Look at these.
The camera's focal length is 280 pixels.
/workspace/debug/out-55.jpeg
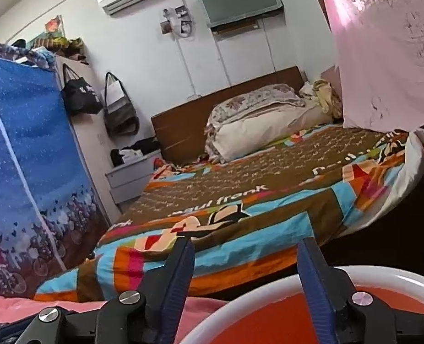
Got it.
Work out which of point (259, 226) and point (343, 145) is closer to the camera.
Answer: Should be point (259, 226).
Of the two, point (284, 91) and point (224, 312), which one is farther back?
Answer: Point (284, 91) is further away.
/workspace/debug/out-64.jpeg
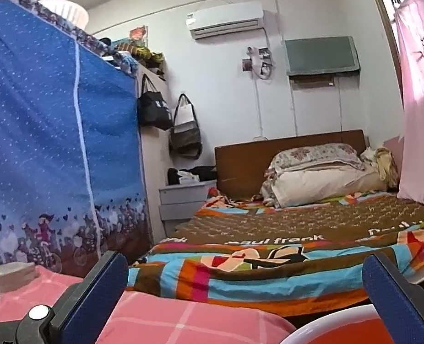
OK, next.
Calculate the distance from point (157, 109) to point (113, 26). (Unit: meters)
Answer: 1.882 metres or so.
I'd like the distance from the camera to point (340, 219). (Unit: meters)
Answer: Its depth is about 1.260 metres.
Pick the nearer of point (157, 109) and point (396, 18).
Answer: Point (396, 18) is closest.
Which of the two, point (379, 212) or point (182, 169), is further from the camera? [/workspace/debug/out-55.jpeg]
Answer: The more distant is point (182, 169).
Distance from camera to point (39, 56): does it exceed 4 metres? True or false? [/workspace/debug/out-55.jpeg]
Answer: False
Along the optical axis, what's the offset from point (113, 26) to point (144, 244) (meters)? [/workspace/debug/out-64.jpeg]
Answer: My estimate is -1.184 metres.
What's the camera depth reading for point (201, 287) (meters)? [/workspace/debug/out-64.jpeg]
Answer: Somewhere near 0.656 metres.
